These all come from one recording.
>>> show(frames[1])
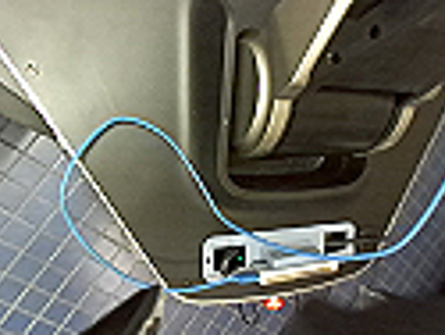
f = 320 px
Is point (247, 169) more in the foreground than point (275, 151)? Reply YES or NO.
NO
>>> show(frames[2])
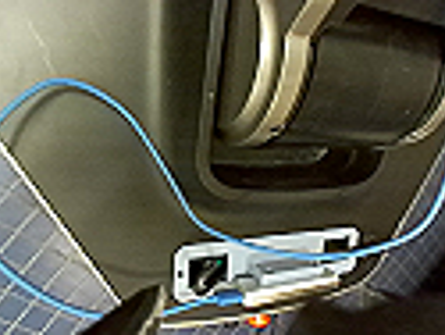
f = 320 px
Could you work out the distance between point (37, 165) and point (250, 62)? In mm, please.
158 mm
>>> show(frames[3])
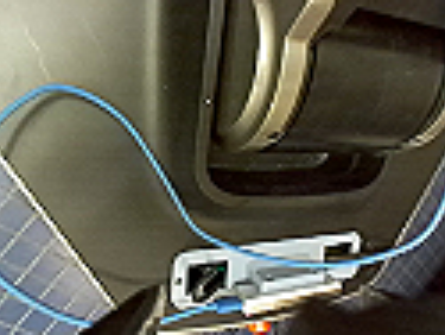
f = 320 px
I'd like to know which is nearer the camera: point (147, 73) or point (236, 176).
point (147, 73)
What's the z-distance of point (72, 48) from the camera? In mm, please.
210 mm
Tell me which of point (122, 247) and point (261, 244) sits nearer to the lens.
point (122, 247)
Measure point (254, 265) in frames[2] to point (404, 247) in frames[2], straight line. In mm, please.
884 mm
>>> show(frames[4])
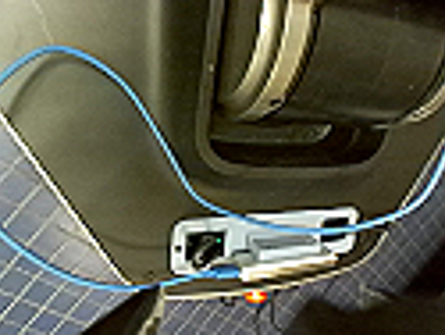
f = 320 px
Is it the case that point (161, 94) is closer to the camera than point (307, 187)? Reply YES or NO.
YES
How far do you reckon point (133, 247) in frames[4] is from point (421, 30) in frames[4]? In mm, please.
261 mm
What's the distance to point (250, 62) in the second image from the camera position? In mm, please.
198 mm
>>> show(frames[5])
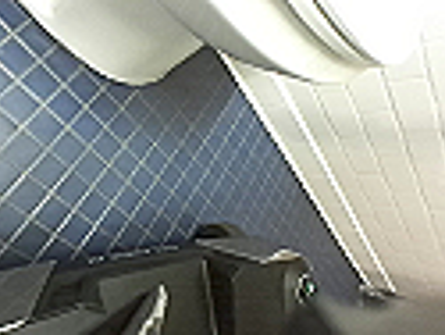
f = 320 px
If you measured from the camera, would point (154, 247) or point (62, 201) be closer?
point (62, 201)
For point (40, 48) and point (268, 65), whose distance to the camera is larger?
point (40, 48)
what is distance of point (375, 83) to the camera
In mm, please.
723 mm
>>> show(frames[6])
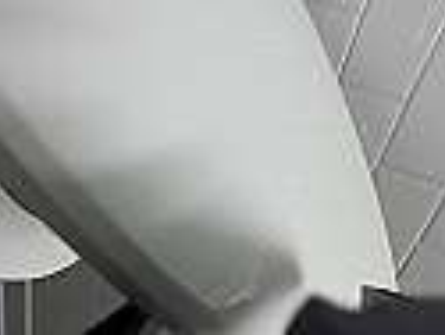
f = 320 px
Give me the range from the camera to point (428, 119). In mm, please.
373 mm
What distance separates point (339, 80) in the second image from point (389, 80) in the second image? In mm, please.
42 mm
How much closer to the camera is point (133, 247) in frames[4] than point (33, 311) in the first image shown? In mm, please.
324 mm
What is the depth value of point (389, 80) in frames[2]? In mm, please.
219 mm
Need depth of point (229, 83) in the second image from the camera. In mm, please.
220 mm
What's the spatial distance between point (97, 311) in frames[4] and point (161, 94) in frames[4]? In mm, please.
557 mm
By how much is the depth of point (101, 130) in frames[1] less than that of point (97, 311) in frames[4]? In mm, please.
334 mm
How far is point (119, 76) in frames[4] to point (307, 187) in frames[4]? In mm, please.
203 mm
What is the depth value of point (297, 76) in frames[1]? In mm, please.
256 mm
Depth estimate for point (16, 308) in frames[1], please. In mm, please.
568 mm
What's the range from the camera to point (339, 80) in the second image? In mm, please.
202 mm
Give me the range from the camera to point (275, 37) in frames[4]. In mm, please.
185 mm
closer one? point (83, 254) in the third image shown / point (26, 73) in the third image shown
point (26, 73) in the third image shown
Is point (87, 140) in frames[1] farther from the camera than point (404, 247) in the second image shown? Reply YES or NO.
NO
